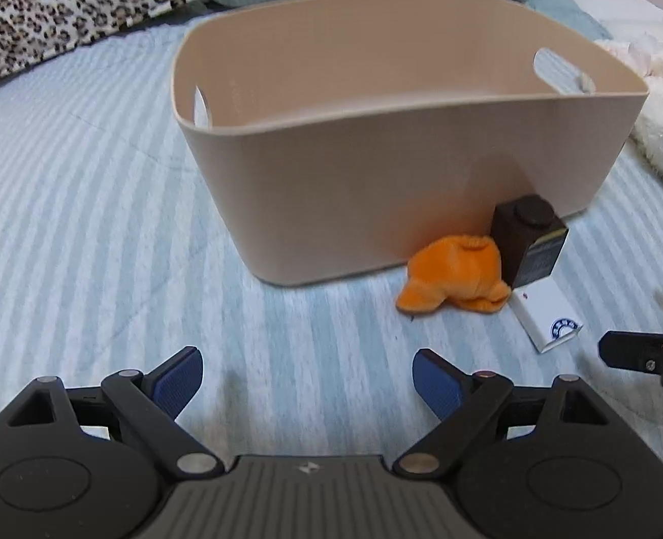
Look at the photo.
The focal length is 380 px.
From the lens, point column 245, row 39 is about 0.260 m away.
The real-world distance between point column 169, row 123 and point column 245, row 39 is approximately 0.120 m.
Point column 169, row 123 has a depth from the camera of 0.328 m.
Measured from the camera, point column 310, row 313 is 0.213 m away.
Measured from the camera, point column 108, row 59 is 0.462 m away.
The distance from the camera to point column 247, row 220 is 0.174 m.
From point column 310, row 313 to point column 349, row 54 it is 0.230 m.
